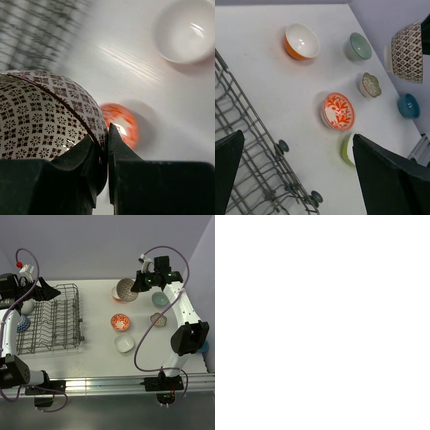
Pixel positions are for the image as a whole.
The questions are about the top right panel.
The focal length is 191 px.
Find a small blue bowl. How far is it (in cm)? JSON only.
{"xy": [407, 105], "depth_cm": 83.9}
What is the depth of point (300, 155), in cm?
49.0
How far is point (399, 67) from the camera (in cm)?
35.8
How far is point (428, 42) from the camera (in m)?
0.384
